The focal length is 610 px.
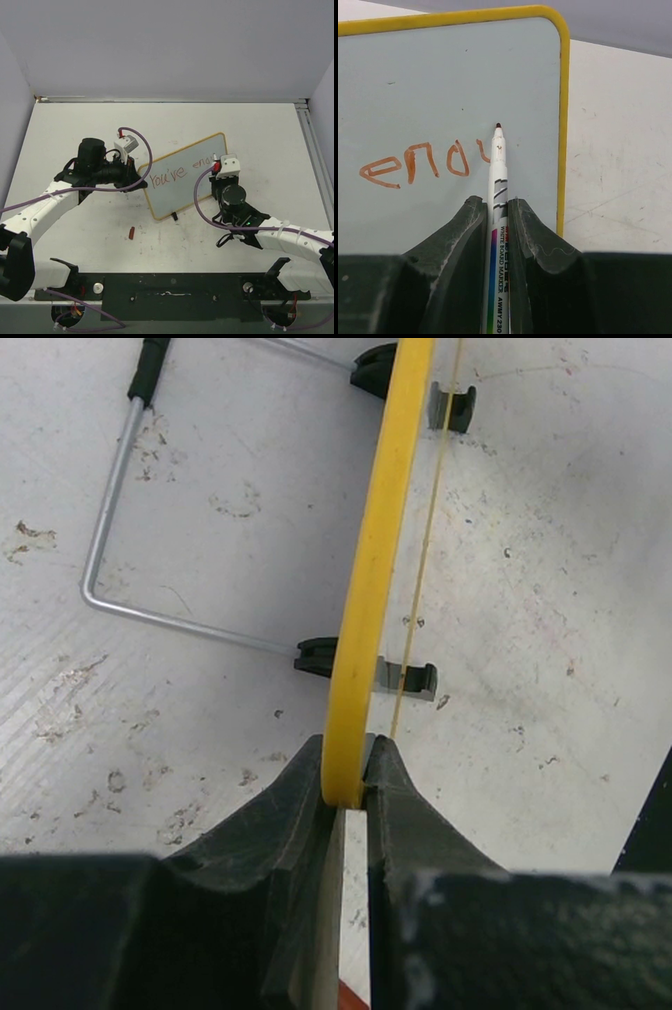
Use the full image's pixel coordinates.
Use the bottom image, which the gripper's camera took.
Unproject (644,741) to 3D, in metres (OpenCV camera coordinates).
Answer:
(0.202, 0.044, 0.381)

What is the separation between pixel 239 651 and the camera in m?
0.284

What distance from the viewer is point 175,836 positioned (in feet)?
0.862

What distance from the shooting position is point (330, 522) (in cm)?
31.1

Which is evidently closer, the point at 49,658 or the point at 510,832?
the point at 49,658

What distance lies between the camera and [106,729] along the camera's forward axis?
0.845 ft

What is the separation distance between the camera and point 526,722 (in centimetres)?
34.5

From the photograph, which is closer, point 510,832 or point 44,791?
point 44,791

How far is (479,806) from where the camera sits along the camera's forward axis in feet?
1.068

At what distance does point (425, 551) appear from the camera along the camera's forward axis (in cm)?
33.2

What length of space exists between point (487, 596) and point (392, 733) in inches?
4.02

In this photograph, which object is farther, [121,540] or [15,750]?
[121,540]

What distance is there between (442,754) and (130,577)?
0.177 m

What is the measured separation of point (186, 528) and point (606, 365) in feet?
1.061

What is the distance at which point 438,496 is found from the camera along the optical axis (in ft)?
1.116

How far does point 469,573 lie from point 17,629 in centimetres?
22.7

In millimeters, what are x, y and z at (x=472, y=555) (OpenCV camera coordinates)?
(79, -68, 345)
